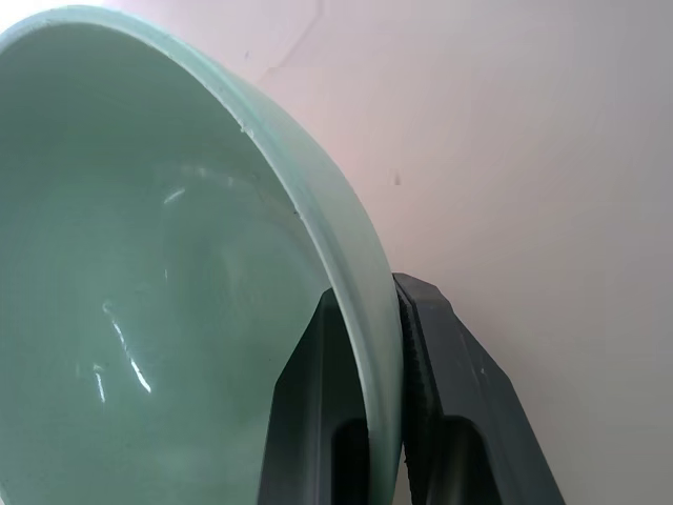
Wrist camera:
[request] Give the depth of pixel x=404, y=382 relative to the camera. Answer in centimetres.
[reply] 6.8 centimetres.
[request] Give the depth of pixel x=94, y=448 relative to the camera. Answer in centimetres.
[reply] 13.2 centimetres.
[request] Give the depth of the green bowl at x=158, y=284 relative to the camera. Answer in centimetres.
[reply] 13.2 centimetres.
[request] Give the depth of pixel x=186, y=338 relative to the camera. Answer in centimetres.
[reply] 13.2 centimetres.
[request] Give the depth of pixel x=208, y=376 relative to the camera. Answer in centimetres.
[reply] 13.1 centimetres.
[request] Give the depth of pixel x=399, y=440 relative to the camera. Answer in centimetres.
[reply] 6.3 centimetres.
